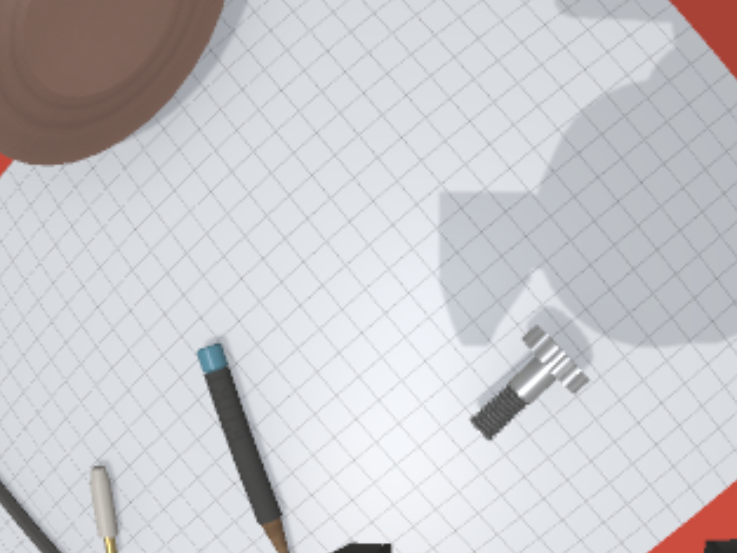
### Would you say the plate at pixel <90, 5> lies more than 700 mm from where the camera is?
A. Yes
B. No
B.

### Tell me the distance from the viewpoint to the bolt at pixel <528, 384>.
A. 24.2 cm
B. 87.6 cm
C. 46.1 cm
A.

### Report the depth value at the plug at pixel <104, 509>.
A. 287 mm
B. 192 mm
A.

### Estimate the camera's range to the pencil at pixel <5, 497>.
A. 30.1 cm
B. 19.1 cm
A.

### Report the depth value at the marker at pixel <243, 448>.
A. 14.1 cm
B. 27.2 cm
B.

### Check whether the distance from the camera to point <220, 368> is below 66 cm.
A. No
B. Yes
B.

